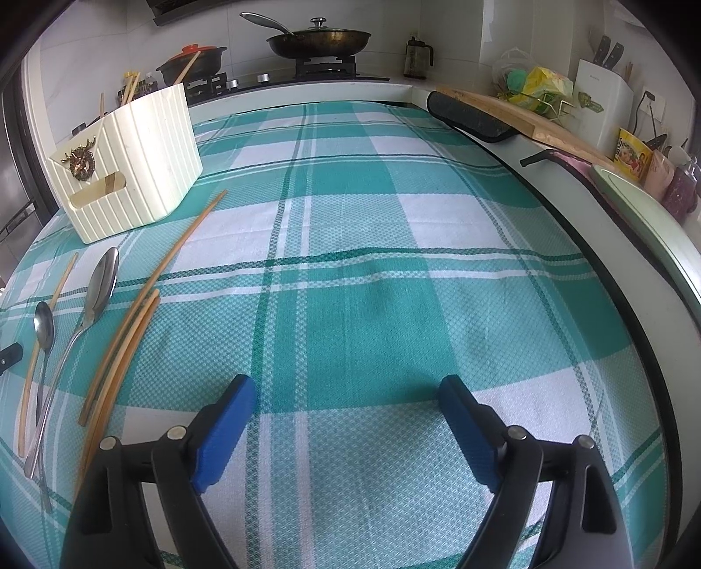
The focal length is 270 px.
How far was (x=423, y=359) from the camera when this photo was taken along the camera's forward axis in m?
0.125

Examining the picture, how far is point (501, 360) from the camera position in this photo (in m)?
0.122

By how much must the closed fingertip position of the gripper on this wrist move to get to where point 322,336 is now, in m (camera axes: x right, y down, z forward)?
(-0.013, -0.020, 0.005)

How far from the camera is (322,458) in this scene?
97mm

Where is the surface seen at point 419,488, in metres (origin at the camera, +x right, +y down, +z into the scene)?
(0.030, 0.075, 0.087)

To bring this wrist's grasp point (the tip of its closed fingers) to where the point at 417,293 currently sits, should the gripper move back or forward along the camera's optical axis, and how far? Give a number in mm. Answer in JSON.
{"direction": "forward", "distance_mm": 20}

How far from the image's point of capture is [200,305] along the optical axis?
0.147 metres

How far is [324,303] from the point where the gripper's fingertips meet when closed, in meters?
0.042

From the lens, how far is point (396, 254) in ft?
0.555

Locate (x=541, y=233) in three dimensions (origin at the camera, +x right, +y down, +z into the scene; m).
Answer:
(0.181, -0.064, 0.195)

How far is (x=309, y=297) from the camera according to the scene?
0.149 metres

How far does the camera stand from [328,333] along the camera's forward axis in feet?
0.442

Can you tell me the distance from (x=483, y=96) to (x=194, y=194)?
516 millimetres

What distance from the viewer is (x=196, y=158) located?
0.252 metres

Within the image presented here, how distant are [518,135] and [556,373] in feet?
0.879

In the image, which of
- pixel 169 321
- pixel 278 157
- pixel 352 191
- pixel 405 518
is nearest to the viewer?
pixel 405 518

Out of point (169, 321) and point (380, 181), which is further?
point (380, 181)

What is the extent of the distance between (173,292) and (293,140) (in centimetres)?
28.3

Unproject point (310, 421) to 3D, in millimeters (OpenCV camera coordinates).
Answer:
(-15, 51, 107)

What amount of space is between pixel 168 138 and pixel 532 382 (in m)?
0.344

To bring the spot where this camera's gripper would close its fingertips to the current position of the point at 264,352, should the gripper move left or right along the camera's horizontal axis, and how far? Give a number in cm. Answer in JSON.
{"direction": "left", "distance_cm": 4.1}

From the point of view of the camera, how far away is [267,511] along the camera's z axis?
81 mm

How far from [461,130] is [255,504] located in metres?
0.498

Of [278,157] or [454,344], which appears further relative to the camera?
[278,157]

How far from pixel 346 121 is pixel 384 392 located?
0.441 meters

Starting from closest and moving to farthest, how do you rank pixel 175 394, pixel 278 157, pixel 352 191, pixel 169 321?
pixel 175 394 < pixel 169 321 < pixel 352 191 < pixel 278 157

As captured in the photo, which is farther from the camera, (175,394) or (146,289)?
(146,289)
